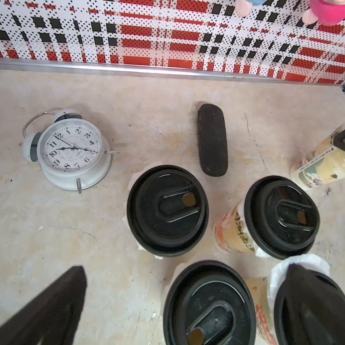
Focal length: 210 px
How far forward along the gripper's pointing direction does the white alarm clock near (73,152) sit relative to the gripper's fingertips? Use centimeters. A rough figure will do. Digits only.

26

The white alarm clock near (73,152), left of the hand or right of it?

left

